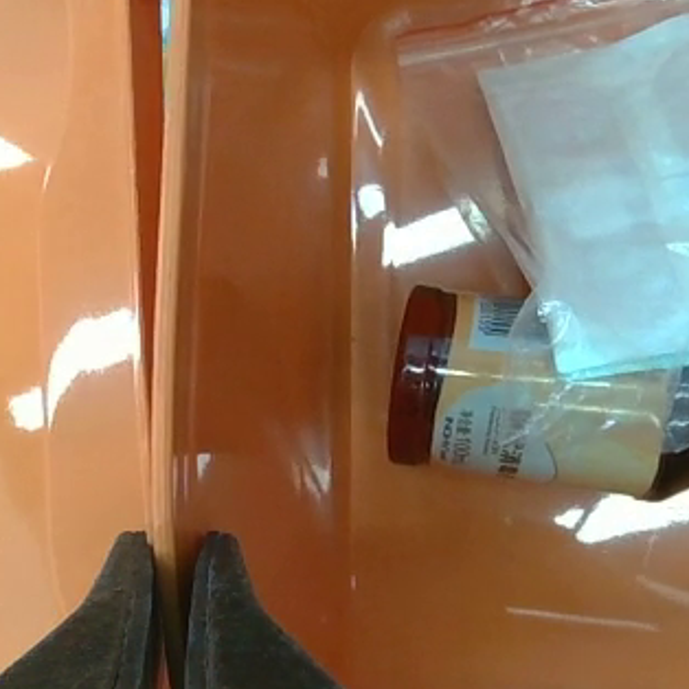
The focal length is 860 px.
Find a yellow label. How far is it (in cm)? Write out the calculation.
Position in the image: (510, 422)
Edge pixels: (445, 377), (665, 416)
Span in pixels = √((665 − 445)² + (416 − 377)²) = 223 px
Real span ≈ 4.6 cm
Distance = focal length × real span / span in pixels = 860 × 4.6 / 223 = 17.7 cm
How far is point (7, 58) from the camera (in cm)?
17.6
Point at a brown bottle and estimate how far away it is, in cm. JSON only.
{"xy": [466, 396], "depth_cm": 19.3}
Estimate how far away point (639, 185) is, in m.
0.184
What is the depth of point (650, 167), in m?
0.184
